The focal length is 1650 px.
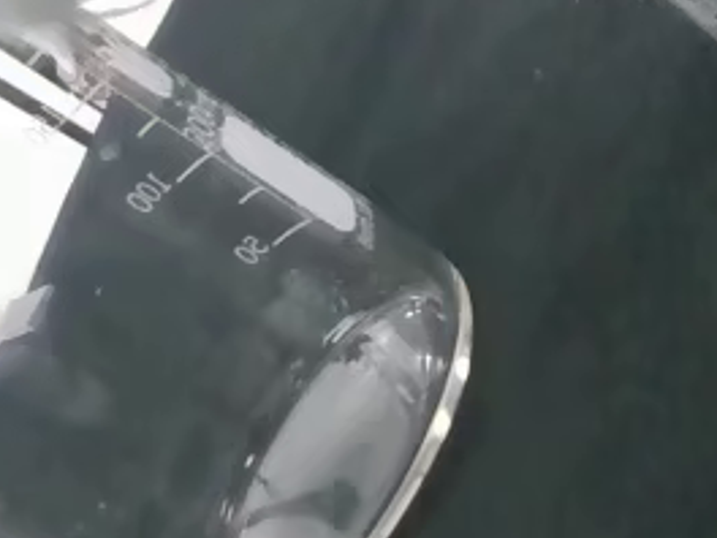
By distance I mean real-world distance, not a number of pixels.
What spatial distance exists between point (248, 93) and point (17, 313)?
0.215m

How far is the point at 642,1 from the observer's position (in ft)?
0.762

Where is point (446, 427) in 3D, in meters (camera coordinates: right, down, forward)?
(0.011, 0.020, 0.205)

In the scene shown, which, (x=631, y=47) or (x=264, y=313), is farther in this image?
(x=631, y=47)

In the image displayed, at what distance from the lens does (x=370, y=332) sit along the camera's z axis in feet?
0.682

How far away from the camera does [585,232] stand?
0.206 metres

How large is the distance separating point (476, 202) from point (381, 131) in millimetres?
61

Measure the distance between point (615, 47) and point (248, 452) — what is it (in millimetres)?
77

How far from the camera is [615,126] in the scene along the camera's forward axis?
21.6cm

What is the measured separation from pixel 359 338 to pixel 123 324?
1.17 inches

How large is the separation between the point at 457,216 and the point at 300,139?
101 mm

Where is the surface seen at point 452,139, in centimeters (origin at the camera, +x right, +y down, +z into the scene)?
(1.5, -2.1, 26.5)

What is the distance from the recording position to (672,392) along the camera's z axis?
0.550ft

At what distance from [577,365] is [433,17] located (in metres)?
0.136

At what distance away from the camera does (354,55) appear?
0.342 meters

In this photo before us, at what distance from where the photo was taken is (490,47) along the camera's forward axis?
275 mm

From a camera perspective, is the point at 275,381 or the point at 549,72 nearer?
the point at 275,381

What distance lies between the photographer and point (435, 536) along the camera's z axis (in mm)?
194

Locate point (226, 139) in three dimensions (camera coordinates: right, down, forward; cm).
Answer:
(-1.6, -1.6, 20.6)

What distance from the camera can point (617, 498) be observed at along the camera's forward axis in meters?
0.165

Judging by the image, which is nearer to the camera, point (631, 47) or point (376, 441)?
point (376, 441)
